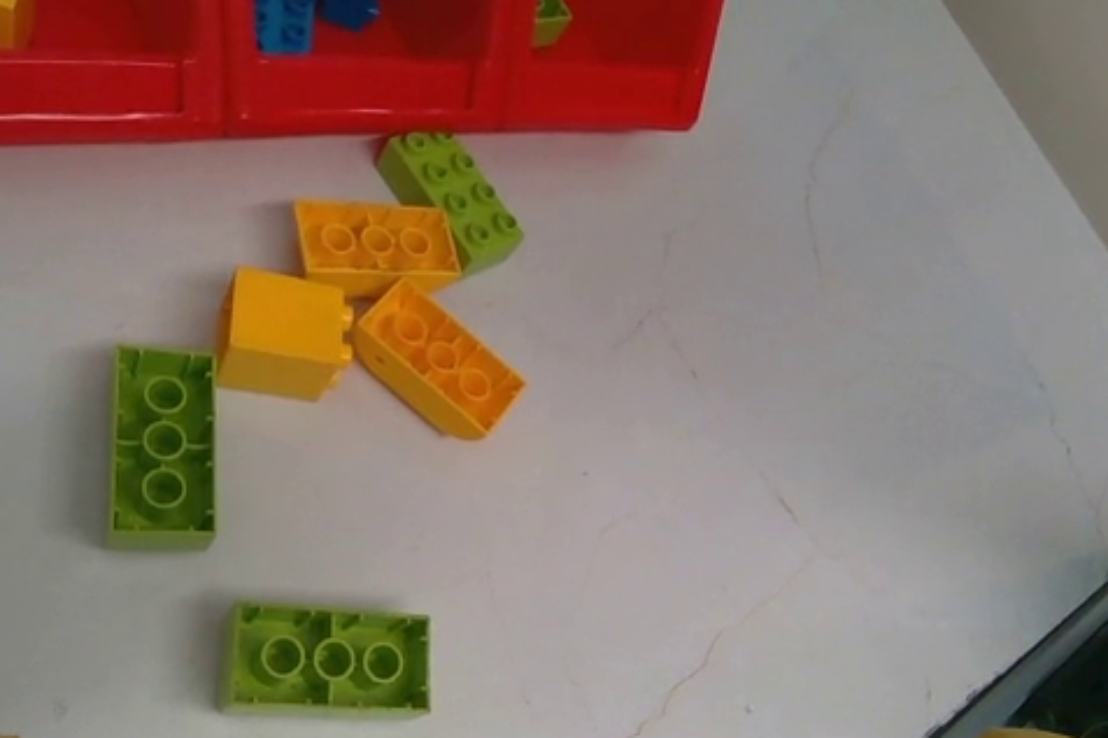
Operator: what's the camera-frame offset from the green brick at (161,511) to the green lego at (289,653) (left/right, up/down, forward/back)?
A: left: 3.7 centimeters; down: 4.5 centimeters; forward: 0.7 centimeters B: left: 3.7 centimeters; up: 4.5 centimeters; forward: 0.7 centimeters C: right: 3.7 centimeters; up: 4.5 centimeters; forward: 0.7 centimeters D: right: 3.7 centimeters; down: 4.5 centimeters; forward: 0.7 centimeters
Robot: D: right: 3.7 centimeters; down: 4.5 centimeters; forward: 0.7 centimeters
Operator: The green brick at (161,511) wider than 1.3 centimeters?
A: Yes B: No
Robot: A: Yes
